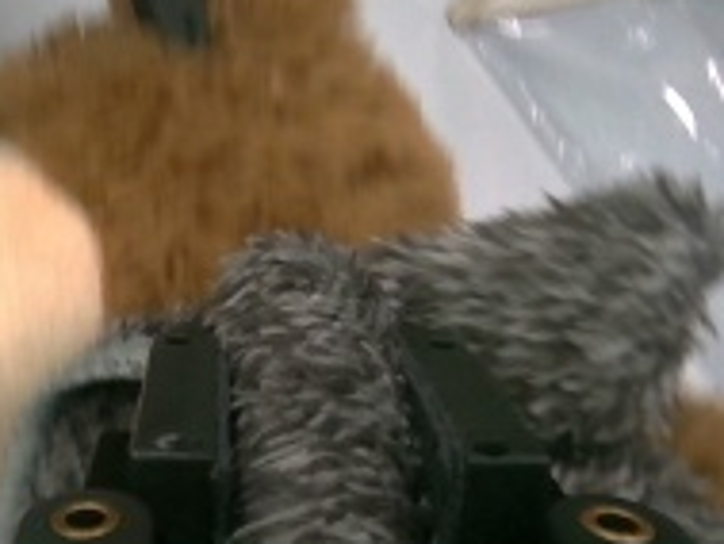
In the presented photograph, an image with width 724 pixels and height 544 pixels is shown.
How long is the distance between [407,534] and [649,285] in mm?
42

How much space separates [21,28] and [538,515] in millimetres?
281

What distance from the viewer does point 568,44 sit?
14.29 inches

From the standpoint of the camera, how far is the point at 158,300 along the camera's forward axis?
0.134 metres

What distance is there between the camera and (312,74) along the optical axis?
160mm

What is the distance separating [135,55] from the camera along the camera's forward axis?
15.5cm

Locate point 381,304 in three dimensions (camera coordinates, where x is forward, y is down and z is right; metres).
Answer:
(0.107, 0.004, 0.002)

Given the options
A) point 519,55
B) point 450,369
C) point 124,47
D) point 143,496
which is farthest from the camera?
point 519,55

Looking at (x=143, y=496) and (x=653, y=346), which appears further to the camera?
(x=653, y=346)

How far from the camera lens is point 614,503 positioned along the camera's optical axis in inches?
2.94

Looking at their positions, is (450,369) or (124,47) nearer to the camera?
(450,369)

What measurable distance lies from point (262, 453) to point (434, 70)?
272 mm

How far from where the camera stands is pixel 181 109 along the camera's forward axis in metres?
0.152

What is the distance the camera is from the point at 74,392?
0.101 meters

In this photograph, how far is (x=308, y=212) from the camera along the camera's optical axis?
5.95 inches

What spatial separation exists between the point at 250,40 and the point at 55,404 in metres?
0.086

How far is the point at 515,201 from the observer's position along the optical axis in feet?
0.999

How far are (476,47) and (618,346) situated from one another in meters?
0.268

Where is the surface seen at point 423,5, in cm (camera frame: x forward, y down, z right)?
(35.7, -10.8, 2.3)

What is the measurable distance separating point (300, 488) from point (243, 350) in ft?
0.072

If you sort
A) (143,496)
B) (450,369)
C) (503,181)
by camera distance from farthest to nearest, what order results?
(503,181) > (450,369) > (143,496)

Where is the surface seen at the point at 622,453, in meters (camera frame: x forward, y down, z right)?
(0.096, 0.020, 0.028)

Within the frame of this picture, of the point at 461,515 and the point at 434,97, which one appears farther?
the point at 434,97
